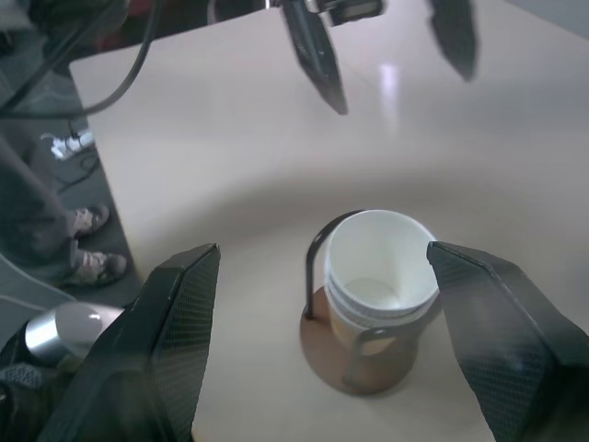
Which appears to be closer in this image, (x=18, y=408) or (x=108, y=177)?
(x=18, y=408)

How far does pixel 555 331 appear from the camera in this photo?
0.06 meters

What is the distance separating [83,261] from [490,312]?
51.96 inches

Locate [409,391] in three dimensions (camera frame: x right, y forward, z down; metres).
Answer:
(0.098, 0.296, 0.139)

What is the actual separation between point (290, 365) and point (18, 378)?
11.45 inches

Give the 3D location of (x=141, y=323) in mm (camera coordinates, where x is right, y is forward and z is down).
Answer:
(-26, 63, 18)

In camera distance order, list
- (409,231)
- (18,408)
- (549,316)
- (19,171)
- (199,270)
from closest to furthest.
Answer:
(549,316) < (199,270) < (409,231) < (18,408) < (19,171)

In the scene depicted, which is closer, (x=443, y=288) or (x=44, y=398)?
(x=443, y=288)

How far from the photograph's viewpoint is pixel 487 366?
7.3 cm

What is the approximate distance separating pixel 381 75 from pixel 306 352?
0.46 m

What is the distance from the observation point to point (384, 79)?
1.887 feet

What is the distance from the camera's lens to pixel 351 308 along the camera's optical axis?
247 millimetres

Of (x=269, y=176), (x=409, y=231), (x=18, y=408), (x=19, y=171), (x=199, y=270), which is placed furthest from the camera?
(x=19, y=171)

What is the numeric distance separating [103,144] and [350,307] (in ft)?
1.39

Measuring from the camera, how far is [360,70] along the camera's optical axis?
23.28 inches

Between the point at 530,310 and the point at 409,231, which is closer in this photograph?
the point at 530,310

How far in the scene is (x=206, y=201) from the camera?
1.419ft

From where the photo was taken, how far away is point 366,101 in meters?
0.54

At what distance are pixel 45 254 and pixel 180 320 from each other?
1.21 meters

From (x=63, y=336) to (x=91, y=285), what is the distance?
882 mm

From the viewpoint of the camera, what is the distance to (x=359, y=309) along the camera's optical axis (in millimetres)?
242

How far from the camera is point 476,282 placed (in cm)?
7.7

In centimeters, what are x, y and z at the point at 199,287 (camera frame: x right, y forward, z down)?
(-2.1, 8.4, 1.5)
